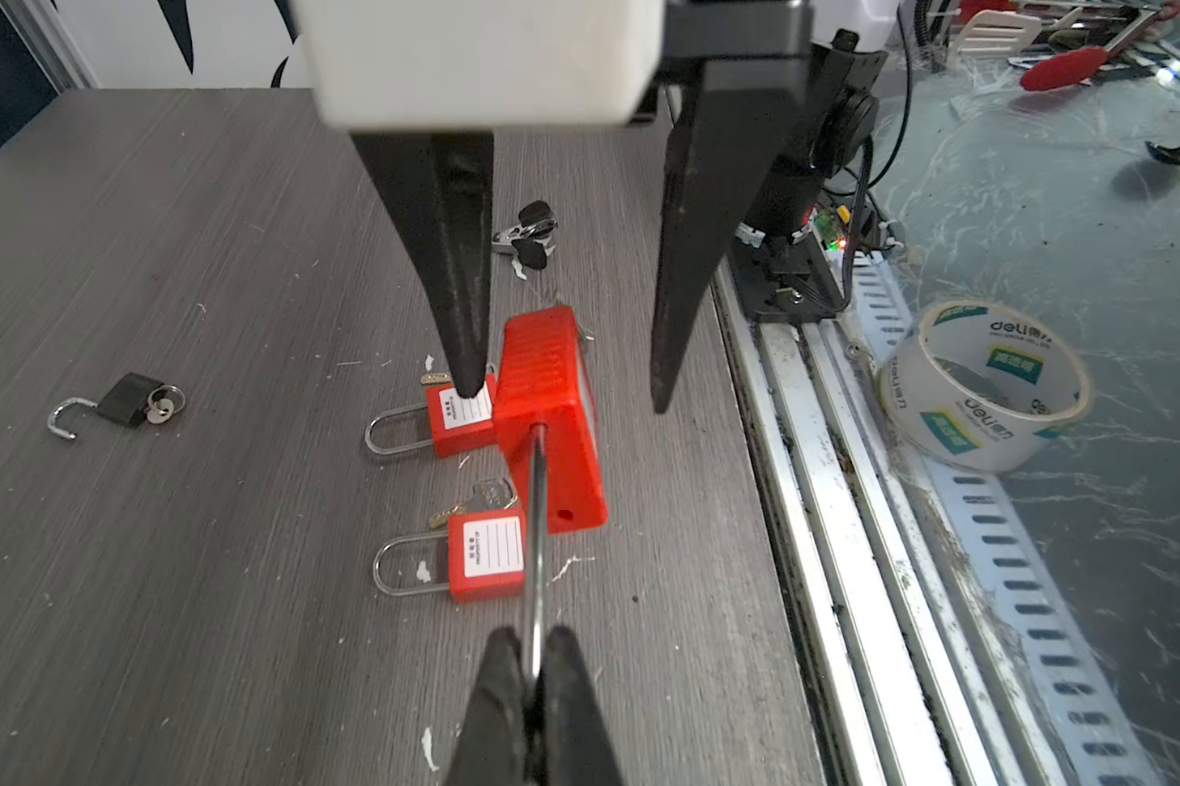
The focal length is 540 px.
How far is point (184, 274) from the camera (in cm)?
44.8
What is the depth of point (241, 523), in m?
0.316
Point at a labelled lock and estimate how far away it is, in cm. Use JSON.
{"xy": [487, 557], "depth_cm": 28.1}
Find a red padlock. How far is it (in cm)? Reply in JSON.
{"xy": [551, 409], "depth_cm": 11.8}
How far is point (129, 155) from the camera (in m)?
0.559
